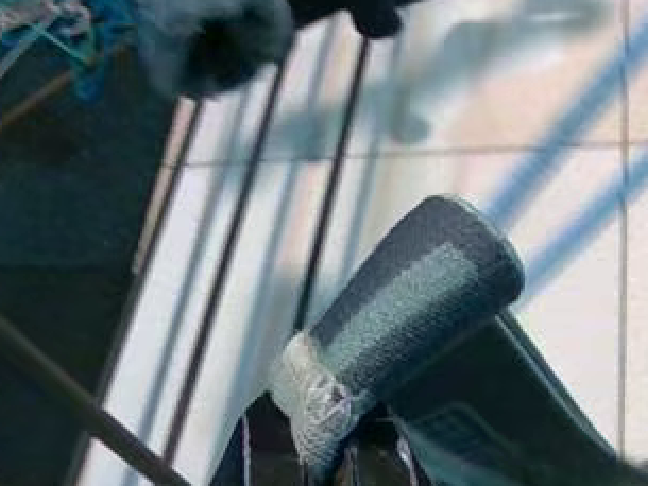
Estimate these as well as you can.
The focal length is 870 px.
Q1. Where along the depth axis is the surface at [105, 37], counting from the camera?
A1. 1401 mm

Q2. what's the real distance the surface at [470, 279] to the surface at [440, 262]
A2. 4 mm

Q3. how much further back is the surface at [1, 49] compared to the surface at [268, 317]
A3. 383 mm

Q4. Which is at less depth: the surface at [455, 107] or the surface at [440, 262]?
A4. the surface at [440, 262]

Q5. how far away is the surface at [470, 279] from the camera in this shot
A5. 89 mm

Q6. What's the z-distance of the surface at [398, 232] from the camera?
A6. 98 mm

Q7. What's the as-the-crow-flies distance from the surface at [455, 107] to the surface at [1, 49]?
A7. 808 mm

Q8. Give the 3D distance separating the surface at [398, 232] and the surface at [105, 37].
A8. 1396 mm

